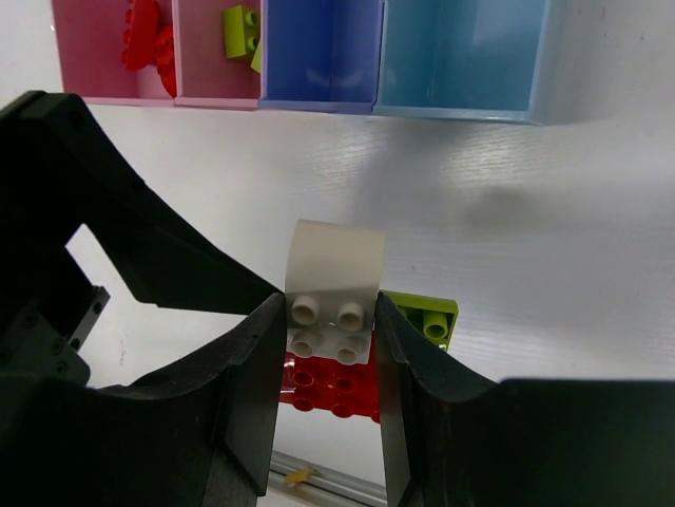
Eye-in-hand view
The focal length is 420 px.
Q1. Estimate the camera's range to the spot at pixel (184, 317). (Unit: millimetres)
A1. Around 443 mm.

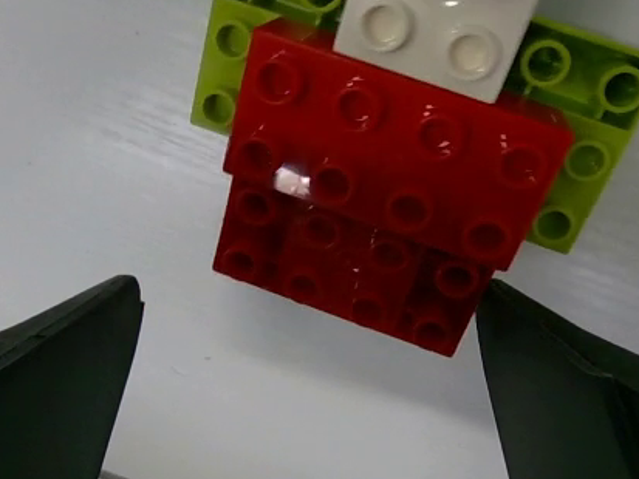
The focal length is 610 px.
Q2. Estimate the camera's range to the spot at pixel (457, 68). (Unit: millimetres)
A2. Around 109 mm.

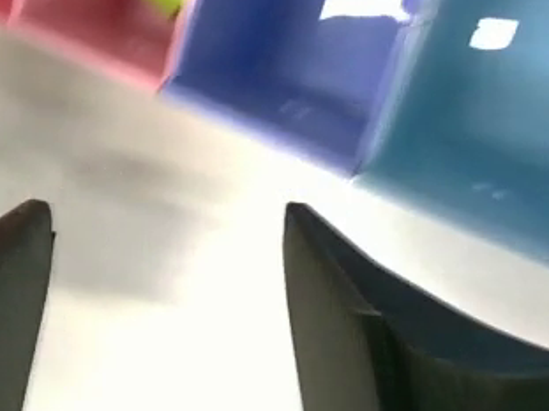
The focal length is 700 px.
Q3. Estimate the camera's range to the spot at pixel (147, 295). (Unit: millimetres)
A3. Around 351 mm.

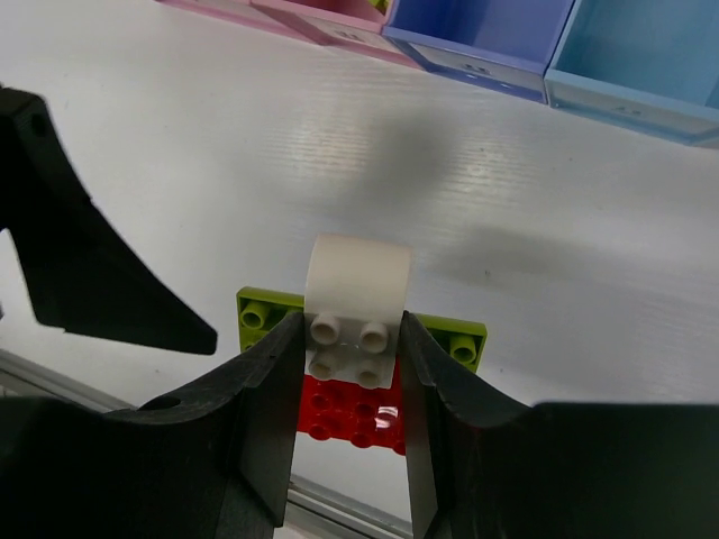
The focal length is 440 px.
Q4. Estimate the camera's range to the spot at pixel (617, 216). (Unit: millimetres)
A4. Around 239 mm.

